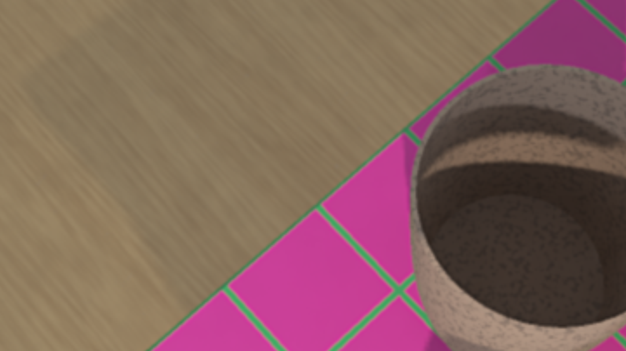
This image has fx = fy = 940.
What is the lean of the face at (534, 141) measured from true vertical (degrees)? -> 3
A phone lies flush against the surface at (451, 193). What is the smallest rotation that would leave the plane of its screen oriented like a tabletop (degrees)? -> 85
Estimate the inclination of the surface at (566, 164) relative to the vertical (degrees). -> 4
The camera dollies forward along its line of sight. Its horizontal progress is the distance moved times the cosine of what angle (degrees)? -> 68
